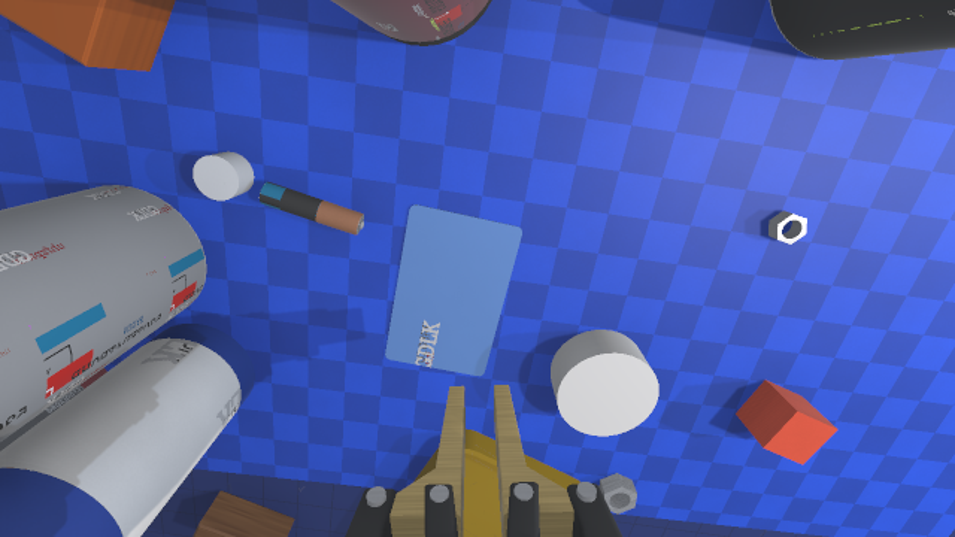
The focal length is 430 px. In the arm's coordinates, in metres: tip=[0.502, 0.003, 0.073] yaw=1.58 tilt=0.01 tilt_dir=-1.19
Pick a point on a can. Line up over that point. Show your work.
Can: pixel (85, 288)
Where the gripper would land: (479, 305)
Gap right in the picture ≈ -0.131 m
Gap up in the picture ≈ 0.042 m
Picture right, in the arm's axes = (cos(yaw), sin(yaw)) = (cos(1.58), sin(1.58)) = (-0.009, 1.000)
Picture up, in the arm's axes = (-sin(yaw), cos(yaw)) = (-1.000, -0.009)
Move = gap right · picture right + gap up · picture up = -0.131 · (-0.009, 1.000) + 0.042 · (-1.000, -0.009) = (-0.041, -0.131) m
Goal = tip + move = (0.502, 0.003) + (-0.041, -0.131) = (0.461, -0.128) m
Length of the move = √((-0.041)² + (-0.131)²) = 0.137 m
Lined up to begin with (within 0.02 m)? 0.137 ≥ 0.02, so no
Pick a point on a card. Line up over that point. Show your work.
Card: pixel (451, 290)
Where the gripper would land: (479, 305)
Gap right in the picture ≈ -0.014 m
Gap up in the picture ≈ 0.009 m
Picture right, in the arm's axes = (cos(yaw), sin(yaw)) = (cos(1.58), sin(1.58)) = (-0.009, 1.000)
Picture up, in the arm's axes = (-sin(yaw), cos(yaw)) = (-1.000, -0.009)
Move = gap right · picture right + gap up · picture up = -0.014 · (-0.009, 1.000) + 0.009 · (-1.000, -0.009) = (-0.009, -0.014) m
Goal = tip + move = (0.502, 0.003) + (-0.009, -0.014) = (0.493, -0.011) m
Length of the move = √((-0.009)² + (-0.014)²) = 0.017 m
Lined up to begin with (within 0.02 m)? 0.017 < 0.02, so yes
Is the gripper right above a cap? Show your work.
Cap: pixel (603, 384)
Where the gripper would land: (479, 305)
Gap right in the picture ≈ 0.060 m
Gap up in the picture ≈ -0.033 m
Picture right, in the arm's axes = (cos(yaw), sin(yaw)) = (cos(1.58), sin(1.58)) = (-0.009, 1.000)
Picture up, in the arm's axes = (-sin(yaw), cos(yaw)) = (-1.000, -0.009)
Move = gap right · picture right + gap up · picture up = 0.060 · (-0.009, 1.000) + (-0.033) · (-1.000, -0.009) = (0.032, 0.060) m
Goal = tip + move = (0.502, 0.003) + (0.032, 0.060) = (0.534, 0.063) m
Length of the move = √(0.032² + 0.060²) = 0.068 m
Lined up (within 0.02 m)? 0.068 ≥ 0.02, so no
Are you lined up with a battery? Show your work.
Battery: pixel (311, 208)
Where the gripper would land: (479, 305)
Gap right in the picture ≈ -0.072 m
Gap up in the picture ≈ 0.055 m
Picture right, in the arm's axes = (cos(yaw), sin(yaw)) = (cos(1.58), sin(1.58)) = (-0.009, 1.000)
Picture up, in the arm's axes = (-sin(yaw), cos(yaw)) = (-1.000, -0.009)
Move = gap right · picture right + gap up · picture up = -0.072 · (-0.009, 1.000) + 0.055 · (-1.000, -0.009) = (-0.054, -0.072) m
Goal = tip + move = (0.502, 0.003) + (-0.054, -0.072) = (0.448, -0.069) m
Length of the move = √((-0.054)² + (-0.072)²) = 0.090 m
Lined up (within 0.02 m)? 0.090 ≥ 0.02, so no
